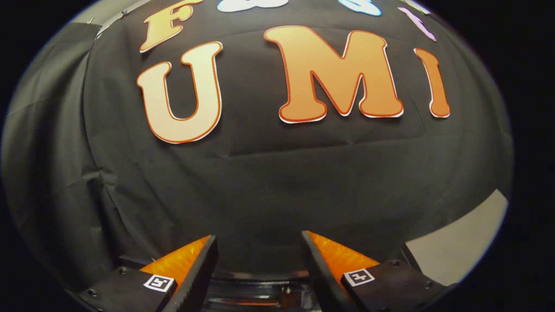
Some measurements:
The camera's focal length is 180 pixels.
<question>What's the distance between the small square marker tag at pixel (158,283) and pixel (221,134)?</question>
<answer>In the real scene, the small square marker tag at pixel (158,283) and pixel (221,134) are separated by 447 millimeters, point to point.</answer>
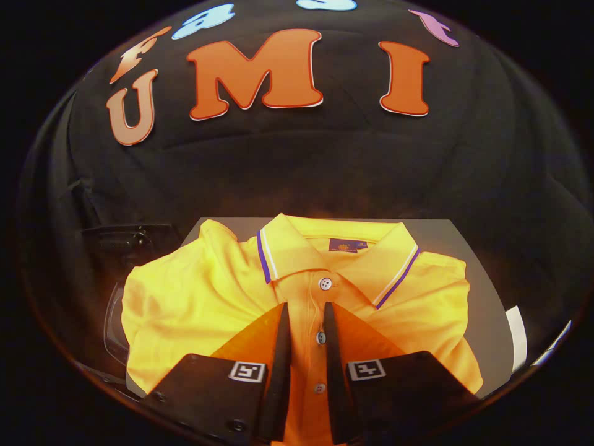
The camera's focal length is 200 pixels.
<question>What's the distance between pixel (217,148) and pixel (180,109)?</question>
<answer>In the real scene, pixel (217,148) and pixel (180,109) are separated by 209 millimeters, point to point.</answer>
